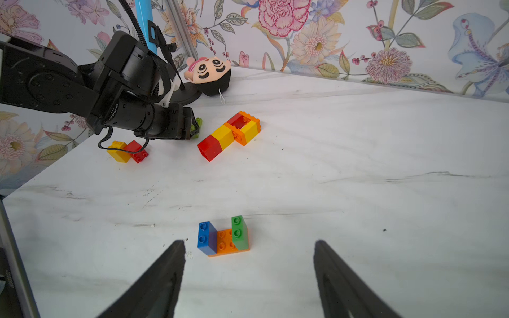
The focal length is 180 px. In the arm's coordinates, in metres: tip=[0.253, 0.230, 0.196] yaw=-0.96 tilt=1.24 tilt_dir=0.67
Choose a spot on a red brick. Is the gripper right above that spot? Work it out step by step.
Red brick: at (140, 156)
Going straight down, the gripper lands at: (275, 302)
Error right in the image ≈ -0.299 m
Error up in the image ≈ 0.262 m
Image right, in the arm's axes = (cos(yaw), sin(yaw)) = (cos(-0.96), sin(-0.96)) = (0.574, -0.819)
Image up, in the arm's axes = (-sin(yaw), cos(yaw)) = (0.819, 0.574)
Move = error right × image right + error up × image up = -0.299 × (0.574, -0.819) + 0.262 × (0.819, 0.574) = (0.043, 0.395) m
Target = tip + move = (0.253, 0.230) + (0.043, 0.395) = (0.296, 0.625) m
Distance to move = √(0.043² + 0.395²) = 0.397 m
Lined up (within 0.02 m)? 0.397 ≥ 0.02, so no
